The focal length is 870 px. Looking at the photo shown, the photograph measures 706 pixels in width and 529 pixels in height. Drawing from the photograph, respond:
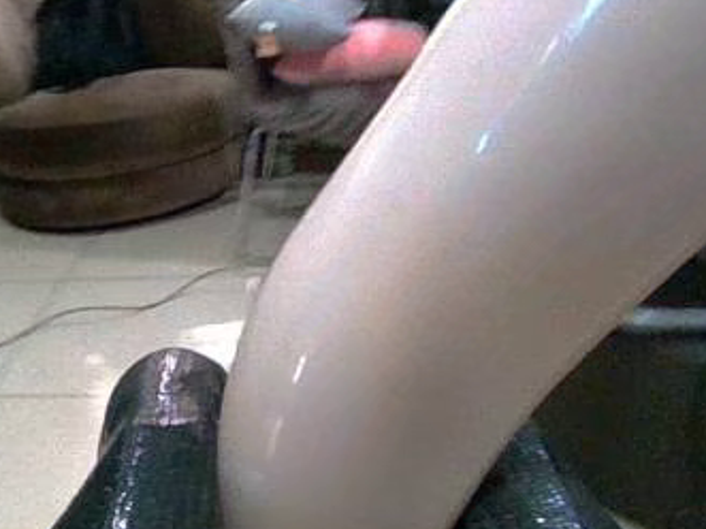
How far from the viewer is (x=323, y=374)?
0.064 metres

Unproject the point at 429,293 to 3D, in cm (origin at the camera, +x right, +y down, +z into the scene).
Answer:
(0.5, 0.2, 6.1)

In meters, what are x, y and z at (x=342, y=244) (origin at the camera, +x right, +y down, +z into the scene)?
(-0.001, -0.001, 0.065)

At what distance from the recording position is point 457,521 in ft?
0.220

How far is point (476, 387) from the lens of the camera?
0.063 meters

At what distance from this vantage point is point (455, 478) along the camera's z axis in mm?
65

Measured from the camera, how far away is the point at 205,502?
68 millimetres

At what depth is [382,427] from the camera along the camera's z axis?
0.062 metres

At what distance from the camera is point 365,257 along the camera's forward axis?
63 millimetres

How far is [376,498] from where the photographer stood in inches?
2.54

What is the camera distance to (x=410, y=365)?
0.203 ft

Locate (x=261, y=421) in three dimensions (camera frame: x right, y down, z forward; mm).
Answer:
(-7, 13, 68)
